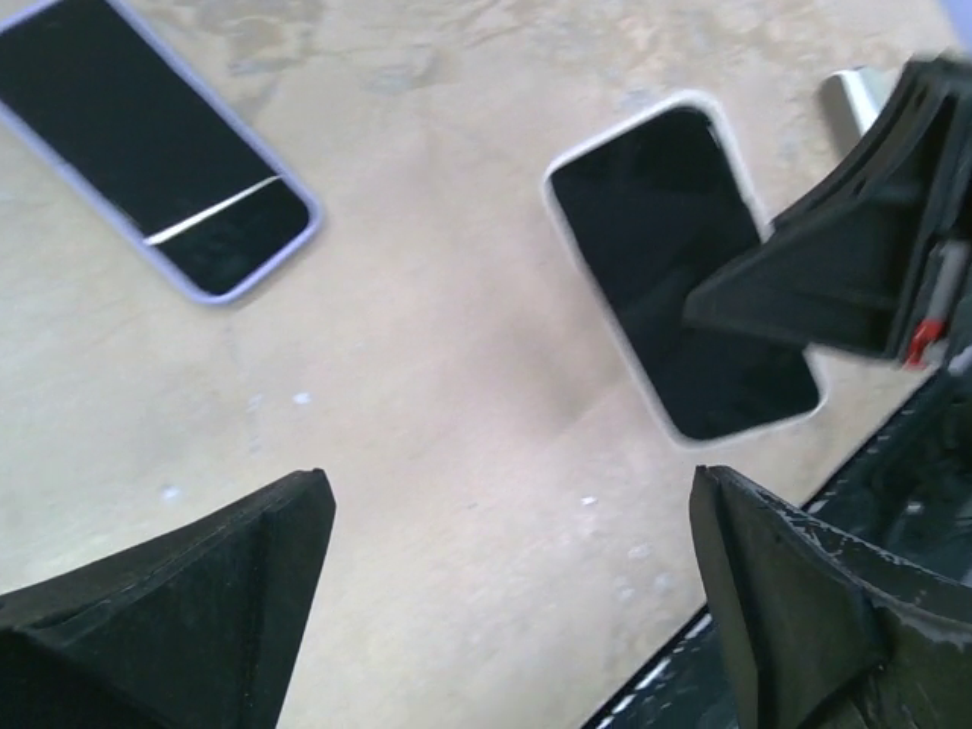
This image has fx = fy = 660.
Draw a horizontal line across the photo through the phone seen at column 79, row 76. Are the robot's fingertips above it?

No.

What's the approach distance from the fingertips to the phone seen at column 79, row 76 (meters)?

For the fingertips to be even with the phone seen at column 79, row 76, the arm must advance 0.215 m.

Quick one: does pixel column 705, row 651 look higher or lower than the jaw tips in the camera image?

Pixel column 705, row 651 is lower in the camera image.

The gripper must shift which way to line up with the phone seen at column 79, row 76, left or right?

To grasp the phone seen at column 79, row 76, the jaws have to slide left.

